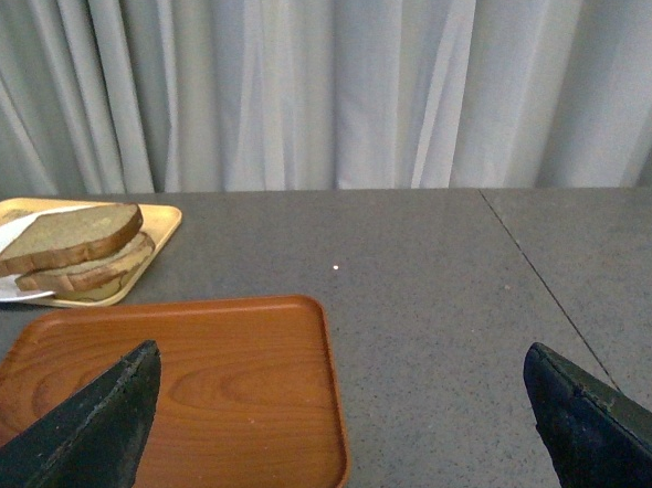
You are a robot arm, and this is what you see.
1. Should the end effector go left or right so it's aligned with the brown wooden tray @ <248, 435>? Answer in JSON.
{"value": "left"}
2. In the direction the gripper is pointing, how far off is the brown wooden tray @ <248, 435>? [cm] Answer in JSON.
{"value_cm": 15.2}
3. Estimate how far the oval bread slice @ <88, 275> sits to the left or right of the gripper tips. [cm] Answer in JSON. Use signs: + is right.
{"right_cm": -23.7}
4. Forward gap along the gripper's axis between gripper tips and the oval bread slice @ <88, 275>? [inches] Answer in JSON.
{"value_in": 12.2}
